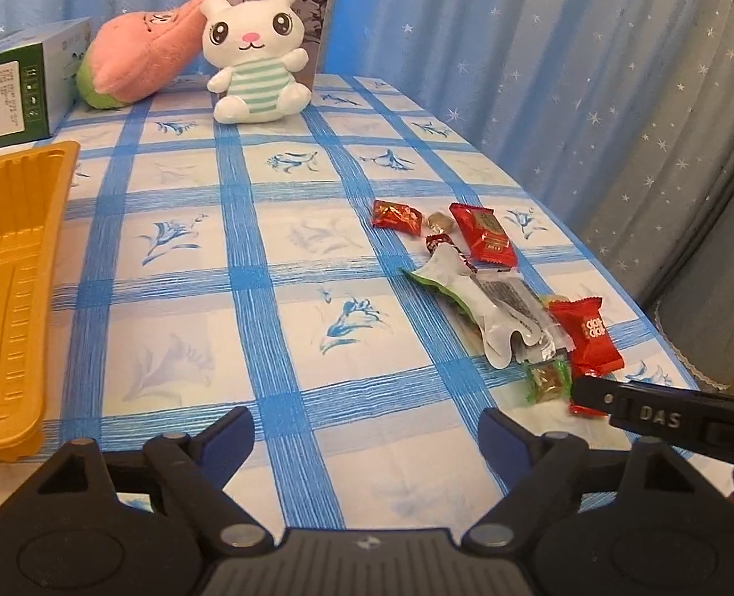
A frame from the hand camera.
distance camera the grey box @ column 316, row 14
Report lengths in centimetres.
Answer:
47.5 centimetres
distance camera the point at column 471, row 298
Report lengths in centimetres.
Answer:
29.5 centimetres
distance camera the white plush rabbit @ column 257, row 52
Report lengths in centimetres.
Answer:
42.4 centimetres
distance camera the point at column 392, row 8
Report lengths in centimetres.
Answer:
67.3 centimetres
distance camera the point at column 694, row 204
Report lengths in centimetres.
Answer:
93.0 centimetres
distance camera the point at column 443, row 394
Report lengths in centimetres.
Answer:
25.8 centimetres
